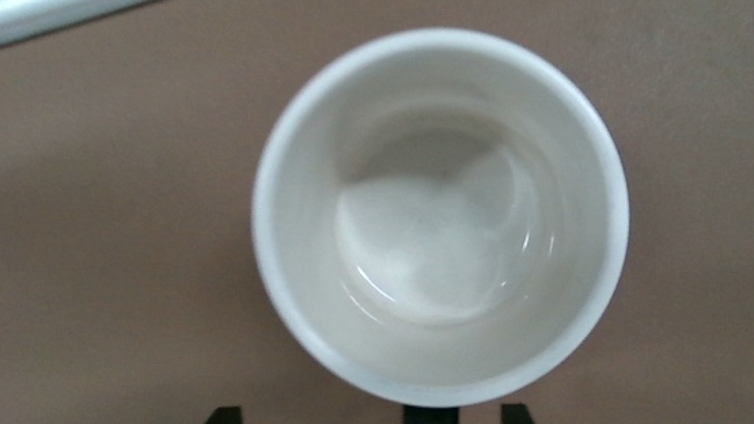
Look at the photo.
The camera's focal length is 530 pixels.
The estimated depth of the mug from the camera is 8 in.
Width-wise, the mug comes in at 4 in.
